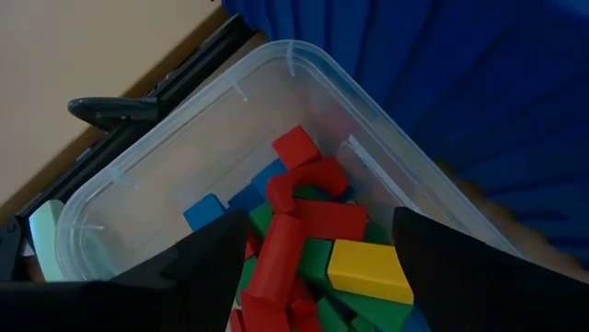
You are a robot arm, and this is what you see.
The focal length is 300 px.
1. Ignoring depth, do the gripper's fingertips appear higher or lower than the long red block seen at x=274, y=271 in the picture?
The gripper's fingertips are higher in the picture.
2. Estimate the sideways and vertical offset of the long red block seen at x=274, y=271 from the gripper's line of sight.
25 mm to the left and 81 mm down, roughly.
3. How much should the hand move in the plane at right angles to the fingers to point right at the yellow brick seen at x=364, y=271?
38 mm to the right and 85 mm down, then it's aligned.
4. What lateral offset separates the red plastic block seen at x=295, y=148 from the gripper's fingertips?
I'd say 11 mm to the left.
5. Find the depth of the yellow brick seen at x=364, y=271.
It's roughly 211 mm from the lens.
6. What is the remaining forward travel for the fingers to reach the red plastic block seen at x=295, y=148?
The red plastic block seen at x=295, y=148 is 139 mm ahead.
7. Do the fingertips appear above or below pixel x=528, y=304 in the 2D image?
In the 2D image, the fingertips are above pixel x=528, y=304.
